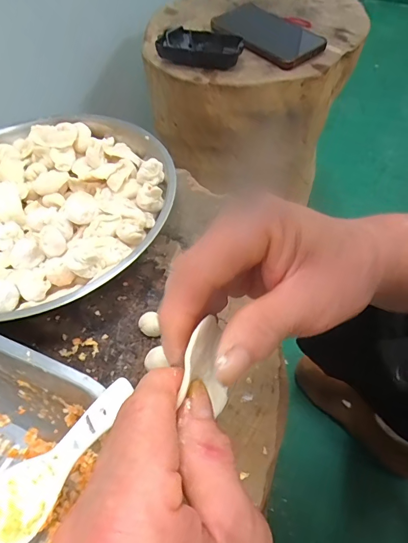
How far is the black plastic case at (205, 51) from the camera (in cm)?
49.6
